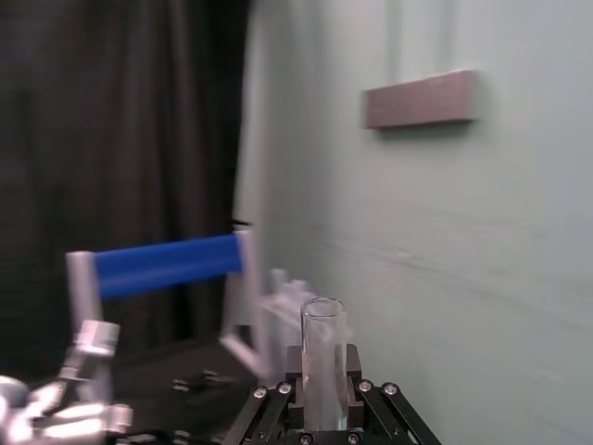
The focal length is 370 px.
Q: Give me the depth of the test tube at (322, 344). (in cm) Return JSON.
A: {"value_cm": 14.3}
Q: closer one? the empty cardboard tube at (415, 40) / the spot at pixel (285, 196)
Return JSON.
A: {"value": null}
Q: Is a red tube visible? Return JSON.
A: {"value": false}
